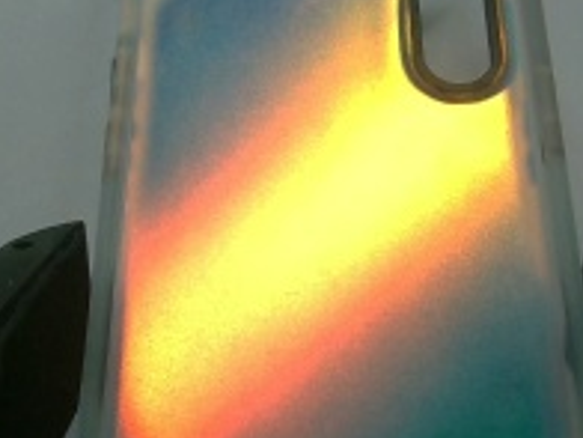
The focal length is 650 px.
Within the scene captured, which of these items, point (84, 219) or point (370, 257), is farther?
point (84, 219)

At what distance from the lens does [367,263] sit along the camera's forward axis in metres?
0.087

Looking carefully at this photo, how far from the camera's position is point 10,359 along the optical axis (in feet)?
0.216

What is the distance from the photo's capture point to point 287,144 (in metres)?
0.094

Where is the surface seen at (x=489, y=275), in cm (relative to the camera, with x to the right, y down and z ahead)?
(2.6, 0.8, 8.6)

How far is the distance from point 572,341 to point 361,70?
0.158 ft

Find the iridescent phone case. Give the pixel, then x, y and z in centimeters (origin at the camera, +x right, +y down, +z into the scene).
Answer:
[337, 299], at (0.6, 1.1, 8.5)

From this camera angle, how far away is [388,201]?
0.090m

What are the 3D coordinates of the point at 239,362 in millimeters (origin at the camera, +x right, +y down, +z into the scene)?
(-7, 18, 81)

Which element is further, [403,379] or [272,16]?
[272,16]

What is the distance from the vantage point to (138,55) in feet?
0.326

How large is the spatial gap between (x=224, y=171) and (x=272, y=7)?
2.9cm

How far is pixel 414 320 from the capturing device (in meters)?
0.083

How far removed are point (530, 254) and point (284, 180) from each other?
0.035 meters

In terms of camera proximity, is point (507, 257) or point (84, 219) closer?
point (507, 257)

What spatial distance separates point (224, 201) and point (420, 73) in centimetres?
3.5

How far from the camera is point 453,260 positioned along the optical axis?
0.284 feet

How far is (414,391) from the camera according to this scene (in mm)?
80
